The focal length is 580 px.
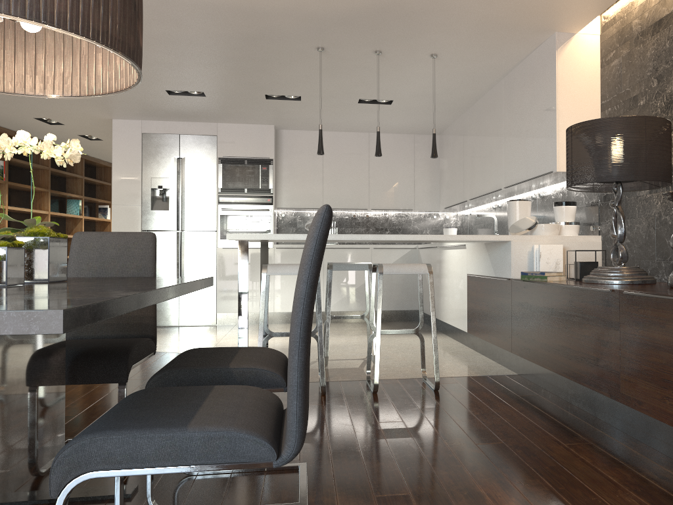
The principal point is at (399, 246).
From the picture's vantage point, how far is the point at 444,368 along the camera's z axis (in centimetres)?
436

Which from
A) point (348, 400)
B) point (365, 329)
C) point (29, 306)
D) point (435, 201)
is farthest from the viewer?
point (435, 201)

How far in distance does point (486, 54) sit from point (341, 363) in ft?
9.06

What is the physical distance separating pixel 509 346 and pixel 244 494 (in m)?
2.54

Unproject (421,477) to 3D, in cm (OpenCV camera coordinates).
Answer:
(8, 88, 222)

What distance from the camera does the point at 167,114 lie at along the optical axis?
673cm

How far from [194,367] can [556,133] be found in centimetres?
323

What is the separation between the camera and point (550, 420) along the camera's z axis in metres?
2.98

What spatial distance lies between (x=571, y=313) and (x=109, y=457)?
2.58m

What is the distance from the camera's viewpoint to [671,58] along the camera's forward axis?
348 cm

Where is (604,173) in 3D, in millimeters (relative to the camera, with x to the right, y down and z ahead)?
(1140, -410, 3225)

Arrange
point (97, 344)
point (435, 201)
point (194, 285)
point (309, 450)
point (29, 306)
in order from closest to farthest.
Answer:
point (29, 306), point (194, 285), point (97, 344), point (309, 450), point (435, 201)

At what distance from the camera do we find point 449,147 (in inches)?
290

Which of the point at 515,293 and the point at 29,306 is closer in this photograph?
the point at 29,306

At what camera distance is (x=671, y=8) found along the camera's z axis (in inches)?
137

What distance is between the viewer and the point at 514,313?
13.5 ft

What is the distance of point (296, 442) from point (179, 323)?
6.30m

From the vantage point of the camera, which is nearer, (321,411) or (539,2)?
(321,411)

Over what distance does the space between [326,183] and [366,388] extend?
4327 mm

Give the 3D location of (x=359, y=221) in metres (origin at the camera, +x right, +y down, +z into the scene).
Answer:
(-0.57, -0.34, 8.00)

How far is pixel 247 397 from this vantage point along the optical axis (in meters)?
1.49

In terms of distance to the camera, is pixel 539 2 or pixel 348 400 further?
pixel 539 2

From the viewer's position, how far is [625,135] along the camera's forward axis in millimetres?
3184
